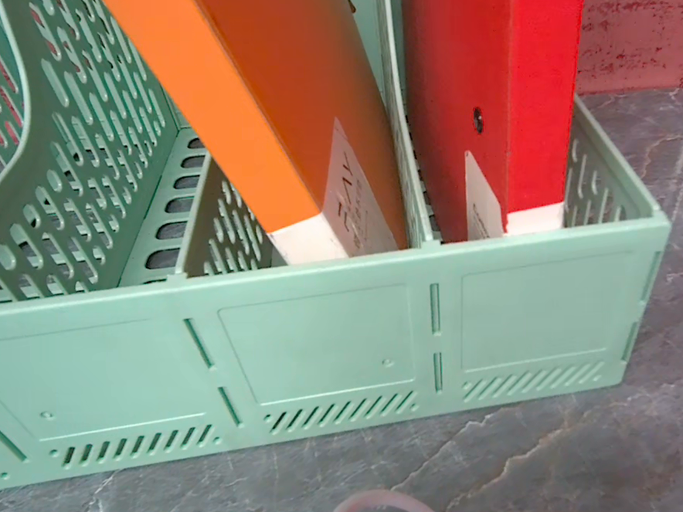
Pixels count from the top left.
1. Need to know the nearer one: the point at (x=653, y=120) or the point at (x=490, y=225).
point at (x=490, y=225)
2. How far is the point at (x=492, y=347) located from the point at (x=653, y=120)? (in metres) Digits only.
0.269
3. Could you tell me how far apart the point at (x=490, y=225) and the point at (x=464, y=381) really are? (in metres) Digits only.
0.064
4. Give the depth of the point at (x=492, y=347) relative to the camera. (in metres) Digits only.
0.193
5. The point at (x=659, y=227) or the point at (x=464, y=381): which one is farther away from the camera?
point at (x=464, y=381)
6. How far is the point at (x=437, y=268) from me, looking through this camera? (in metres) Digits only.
0.166
